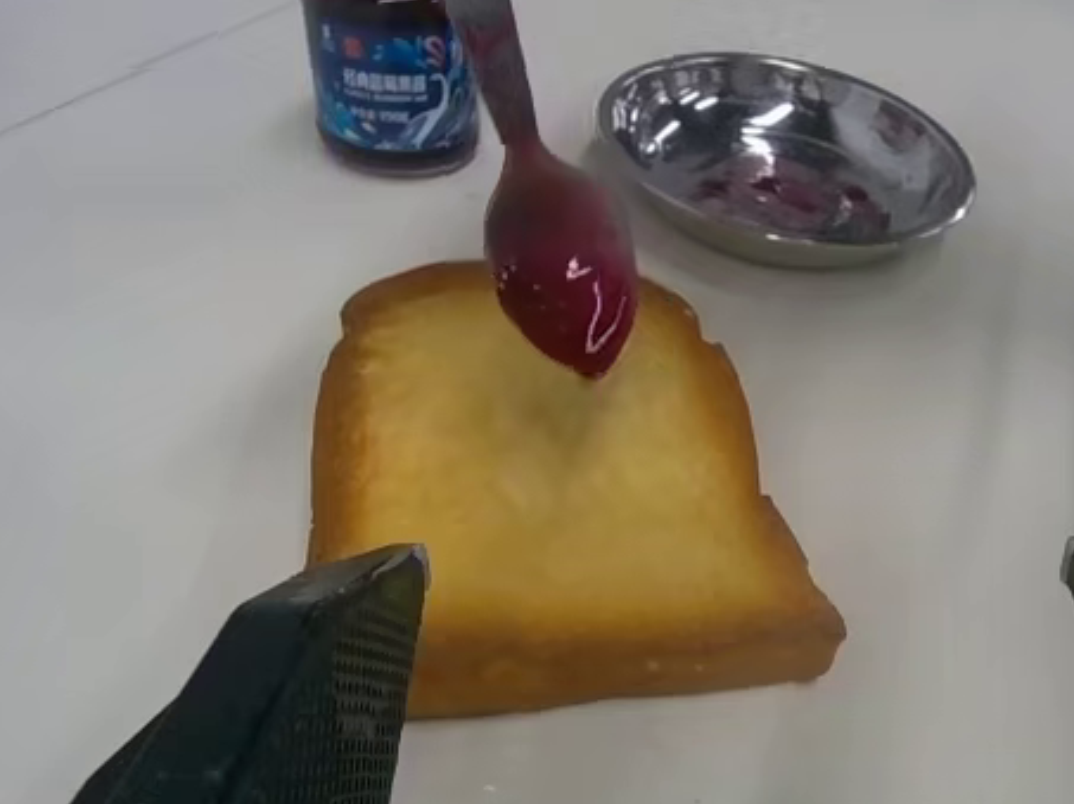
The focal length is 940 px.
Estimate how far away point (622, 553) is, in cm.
19.8
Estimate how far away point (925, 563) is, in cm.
24.0
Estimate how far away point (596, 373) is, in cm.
19.5
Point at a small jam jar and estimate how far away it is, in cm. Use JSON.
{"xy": [382, 48], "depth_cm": 28.6}
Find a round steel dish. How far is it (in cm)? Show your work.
Location: (788, 152)
Opposite edges: (598, 113), (965, 211)
Apparent size = √((965 − 598)² + (211 − 113)²) = 380 px
Physical size ≈ 13.4 cm
Depth = focal length × physical size / apparent size = 940 × 13.4 / 380 = 33.1 cm
